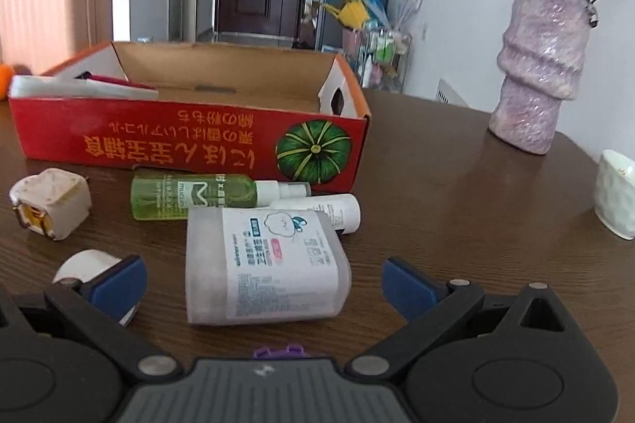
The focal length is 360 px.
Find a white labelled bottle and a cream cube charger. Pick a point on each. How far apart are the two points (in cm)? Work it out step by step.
White labelled bottle: at (267, 268), depth ≈ 17.0 cm
Cream cube charger: at (51, 202), depth ≈ 21.4 cm
Offset in the image plane ≈ 14.7 cm
Depth offset = 21.4 - 17.0 = 4.4 cm
Distance = sqrt(offset in the image plane^2 + depth offset^2) = sqrt(14.7^2 + 4.4^2) = 15.3 cm
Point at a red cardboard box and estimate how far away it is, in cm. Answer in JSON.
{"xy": [187, 139], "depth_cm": 28.5}
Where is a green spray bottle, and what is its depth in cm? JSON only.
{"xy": [206, 195], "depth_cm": 24.6}
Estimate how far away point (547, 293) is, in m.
0.068
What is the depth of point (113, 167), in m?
0.309
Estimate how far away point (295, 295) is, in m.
0.170
